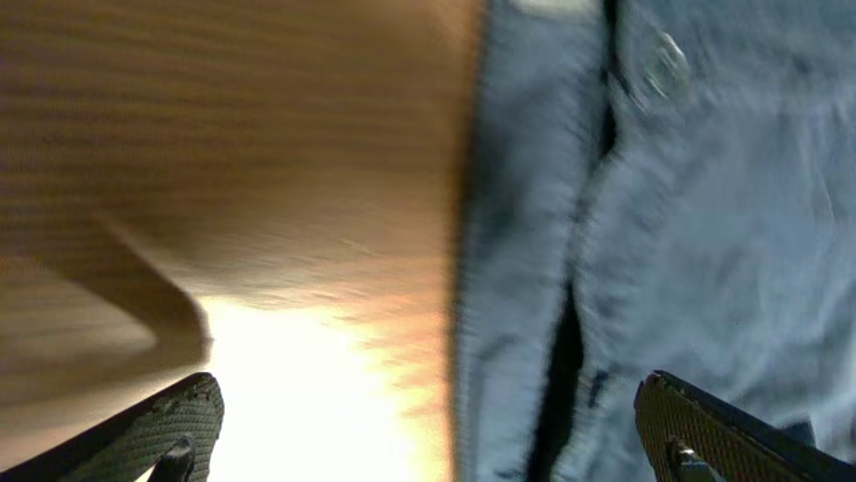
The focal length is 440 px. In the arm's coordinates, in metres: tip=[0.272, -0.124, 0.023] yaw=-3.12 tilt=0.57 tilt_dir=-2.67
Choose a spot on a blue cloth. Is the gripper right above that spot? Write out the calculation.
Blue cloth: at (676, 233)
Where the gripper would land: (366, 333)
Offset right in the image ~ 0.138 m
Offset up in the image ~ 0.017 m
Image right, in the arm's axes = (cos(yaw), sin(yaw)) = (cos(-3.12), sin(-3.12)) = (-1.000, -0.022)
Image up, in the arm's axes = (-sin(yaw), cos(yaw)) = (0.022, -1.000)
Move = offset right * image right + offset up * image up = 0.138 * (-1.000, -0.022) + 0.017 * (0.022, -1.000) = (-0.138, -0.020) m
New position = tip + move = (0.272, -0.124) + (-0.138, -0.020) = (0.134, -0.144) m
Length of the move = sqrt((-0.138)**2 + (-0.020)**2) = 0.139 m
Lined up (within 0.02 m)? 0.139 >= 0.02, so no
